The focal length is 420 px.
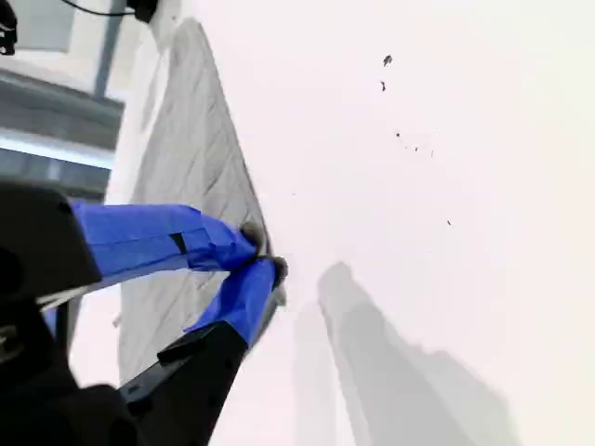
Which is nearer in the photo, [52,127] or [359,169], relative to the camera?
[359,169]

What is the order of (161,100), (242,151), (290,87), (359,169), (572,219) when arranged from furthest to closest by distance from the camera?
1. (161,100)
2. (242,151)
3. (290,87)
4. (359,169)
5. (572,219)

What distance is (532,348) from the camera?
0.313 ft

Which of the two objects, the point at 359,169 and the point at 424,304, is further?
the point at 359,169

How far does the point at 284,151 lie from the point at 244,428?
13.2 cm

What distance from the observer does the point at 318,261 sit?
0.547 ft

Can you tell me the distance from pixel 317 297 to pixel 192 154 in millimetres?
202

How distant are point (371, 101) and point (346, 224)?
45 mm

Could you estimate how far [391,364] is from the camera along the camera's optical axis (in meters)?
0.129

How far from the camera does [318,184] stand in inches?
6.83

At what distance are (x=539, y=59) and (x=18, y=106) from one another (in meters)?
2.434

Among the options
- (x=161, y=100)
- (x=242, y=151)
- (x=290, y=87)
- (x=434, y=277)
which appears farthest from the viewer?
(x=161, y=100)

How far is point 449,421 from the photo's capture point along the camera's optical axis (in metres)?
0.111

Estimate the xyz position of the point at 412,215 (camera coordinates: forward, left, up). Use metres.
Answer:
(0.130, -0.034, 0.002)

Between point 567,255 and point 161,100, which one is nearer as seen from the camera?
point 567,255

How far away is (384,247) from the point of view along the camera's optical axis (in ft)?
0.453

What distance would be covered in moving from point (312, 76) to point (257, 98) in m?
0.056

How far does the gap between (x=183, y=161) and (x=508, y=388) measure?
0.298 meters

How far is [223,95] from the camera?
28.2 cm

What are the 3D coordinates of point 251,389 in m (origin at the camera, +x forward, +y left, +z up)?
(0.196, 0.023, -0.078)

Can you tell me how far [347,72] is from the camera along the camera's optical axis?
16.7cm

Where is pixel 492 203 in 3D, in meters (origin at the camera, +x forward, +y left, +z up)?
(0.108, -0.049, 0.005)

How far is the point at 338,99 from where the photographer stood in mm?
169
